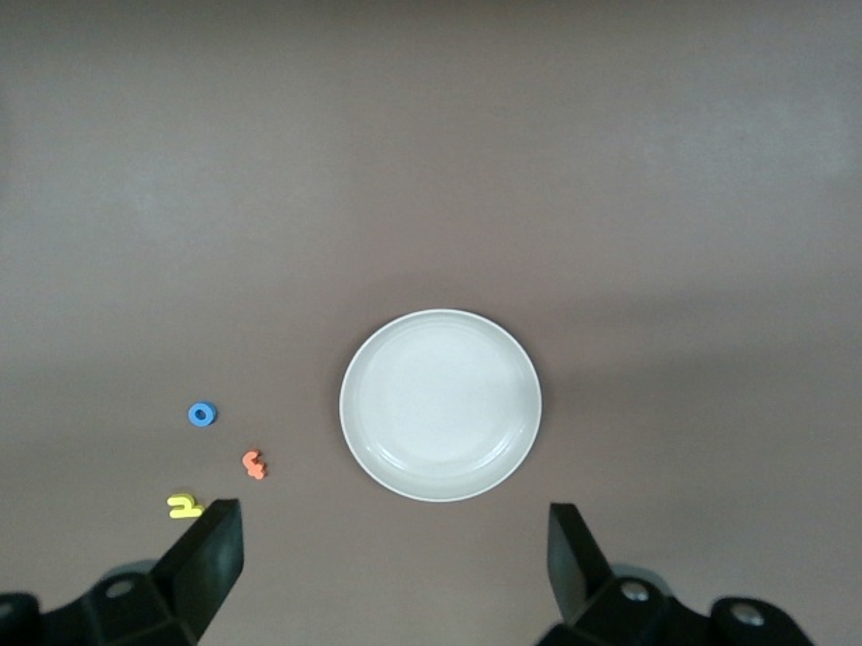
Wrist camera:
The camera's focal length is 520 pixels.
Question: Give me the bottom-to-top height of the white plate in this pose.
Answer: 17 mm

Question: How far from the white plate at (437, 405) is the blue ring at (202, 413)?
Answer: 241 mm

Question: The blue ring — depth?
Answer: 533 mm

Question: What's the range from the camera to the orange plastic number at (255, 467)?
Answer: 539 mm

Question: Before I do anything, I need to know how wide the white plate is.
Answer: 197 mm

